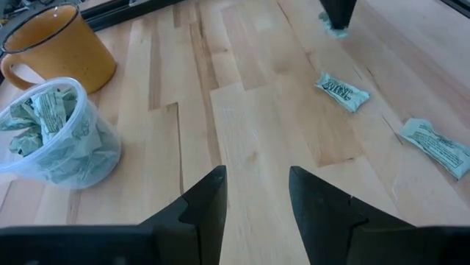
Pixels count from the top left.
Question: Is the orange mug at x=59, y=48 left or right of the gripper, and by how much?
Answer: From here, 23.9 centimetres to the left.

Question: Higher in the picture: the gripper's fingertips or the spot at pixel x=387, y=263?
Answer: In the picture, the gripper's fingertips appear higher than the spot at pixel x=387, y=263.

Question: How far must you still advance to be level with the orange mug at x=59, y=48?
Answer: Something like 22.6 centimetres.

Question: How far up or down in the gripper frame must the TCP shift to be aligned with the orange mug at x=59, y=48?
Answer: Roughly 5.7 centimetres up.

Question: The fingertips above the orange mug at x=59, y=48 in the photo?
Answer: No.

